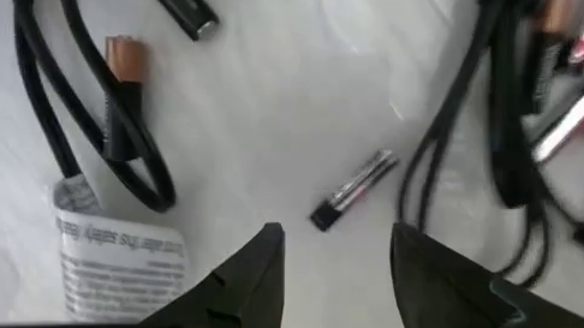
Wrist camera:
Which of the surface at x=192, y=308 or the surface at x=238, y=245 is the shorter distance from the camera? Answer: the surface at x=192, y=308
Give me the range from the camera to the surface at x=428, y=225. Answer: 164 mm
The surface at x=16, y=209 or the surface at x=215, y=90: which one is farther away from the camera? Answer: the surface at x=16, y=209
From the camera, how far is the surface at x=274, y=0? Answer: 157 mm
